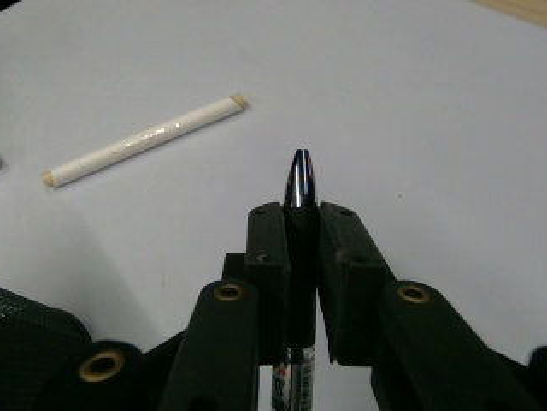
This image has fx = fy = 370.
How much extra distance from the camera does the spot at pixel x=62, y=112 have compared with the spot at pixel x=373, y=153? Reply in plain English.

The gap is 5.5 centimetres.

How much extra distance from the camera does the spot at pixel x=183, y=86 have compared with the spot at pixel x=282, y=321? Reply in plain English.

The gap is 20.7 centimetres.

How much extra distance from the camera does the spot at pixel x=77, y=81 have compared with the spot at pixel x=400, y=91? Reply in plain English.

The gap is 4.9 centimetres.

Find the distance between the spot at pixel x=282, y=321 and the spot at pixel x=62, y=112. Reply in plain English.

Best guess: 28.7 centimetres.

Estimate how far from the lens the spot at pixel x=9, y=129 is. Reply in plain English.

It's about 28.7 centimetres away.

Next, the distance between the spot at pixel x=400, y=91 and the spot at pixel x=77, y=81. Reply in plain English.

Around 25.4 centimetres.

